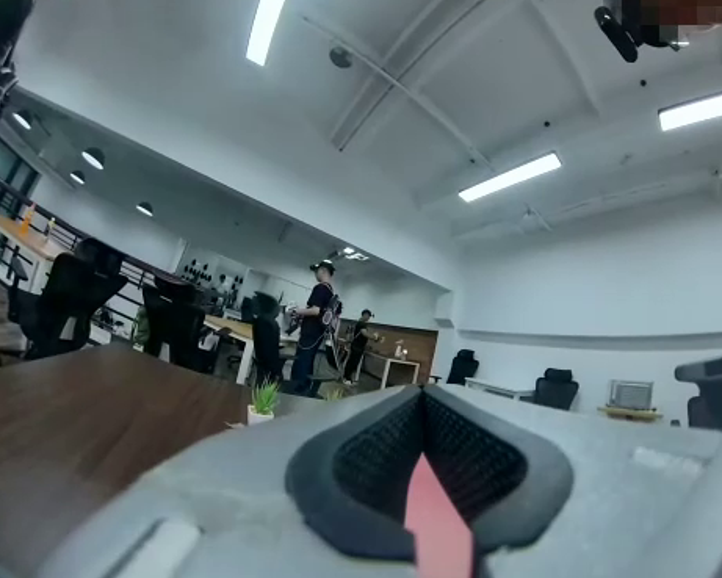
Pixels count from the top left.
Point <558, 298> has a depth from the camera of 2.3 meters.
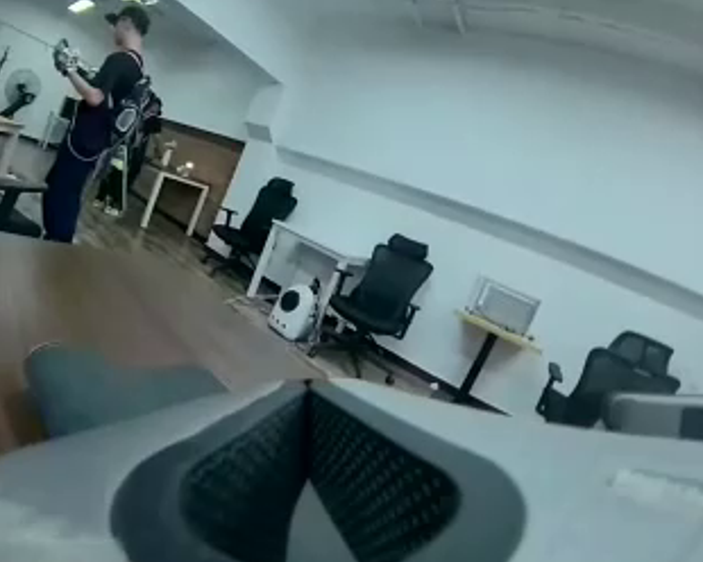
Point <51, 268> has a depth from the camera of 0.4 meters.
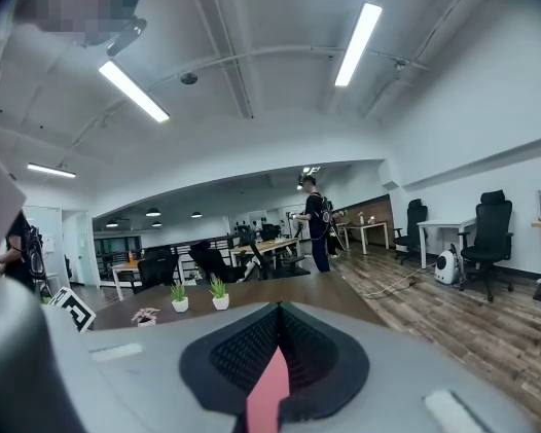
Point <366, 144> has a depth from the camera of 2.7 meters.
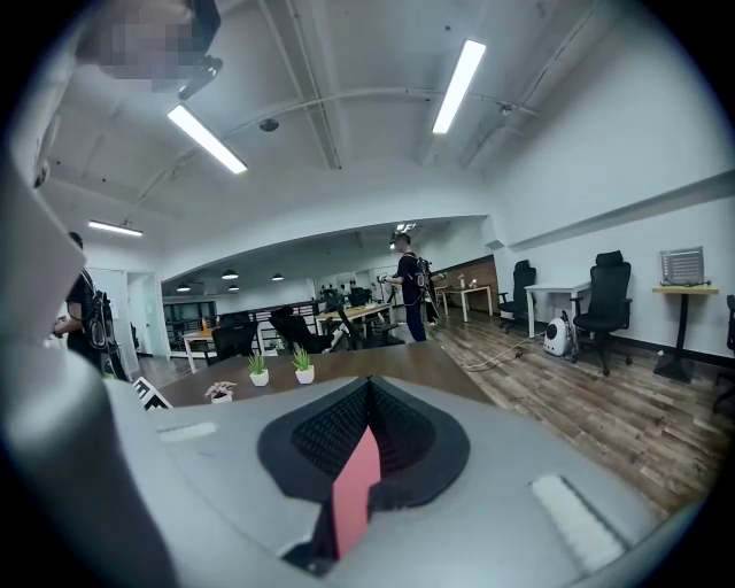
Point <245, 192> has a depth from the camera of 2.7 meters.
